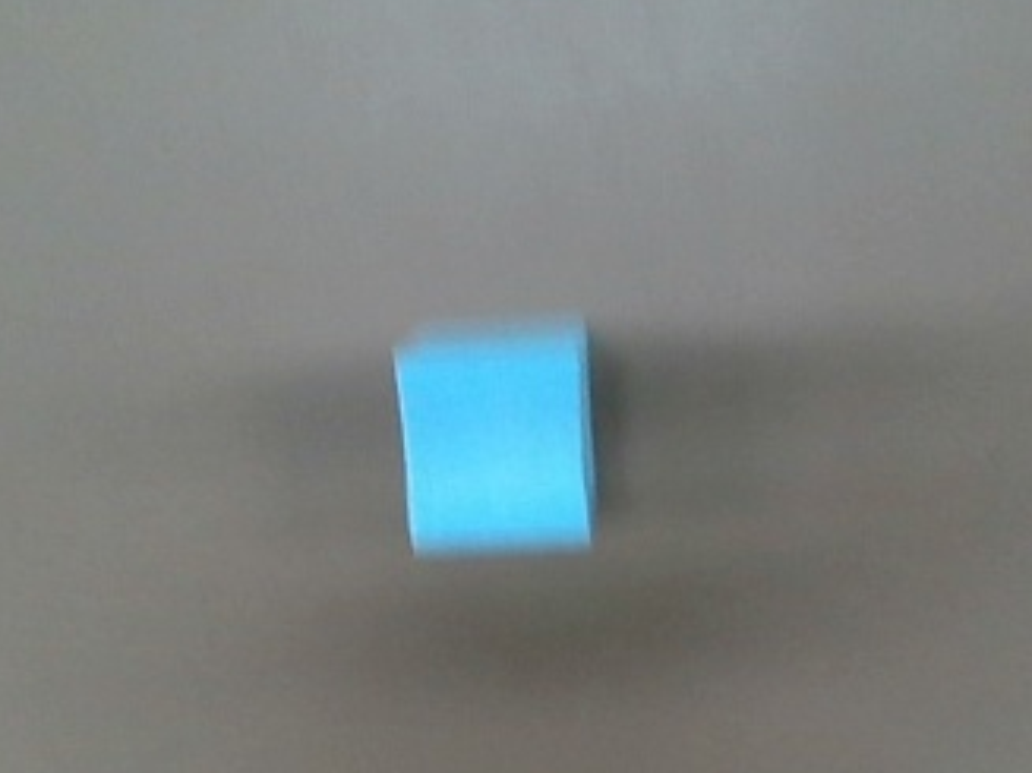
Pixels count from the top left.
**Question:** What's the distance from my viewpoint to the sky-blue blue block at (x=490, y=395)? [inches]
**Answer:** roughly 15.0 inches

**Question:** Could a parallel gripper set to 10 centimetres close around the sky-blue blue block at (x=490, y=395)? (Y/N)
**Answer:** Y

